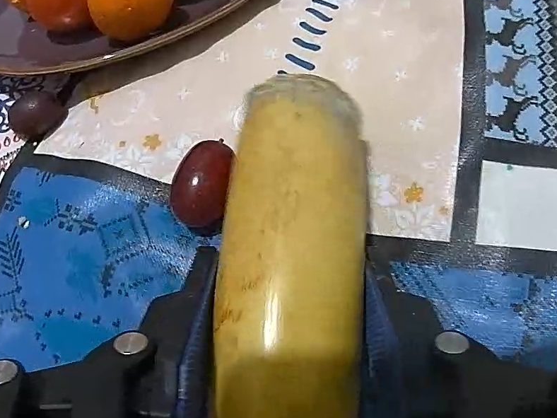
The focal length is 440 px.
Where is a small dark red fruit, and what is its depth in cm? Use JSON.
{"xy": [198, 199], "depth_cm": 12.6}
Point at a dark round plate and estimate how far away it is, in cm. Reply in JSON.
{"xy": [1, 39], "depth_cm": 19.2}
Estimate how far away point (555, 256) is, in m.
0.106
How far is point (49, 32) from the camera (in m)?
0.198
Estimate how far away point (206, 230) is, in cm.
13.0
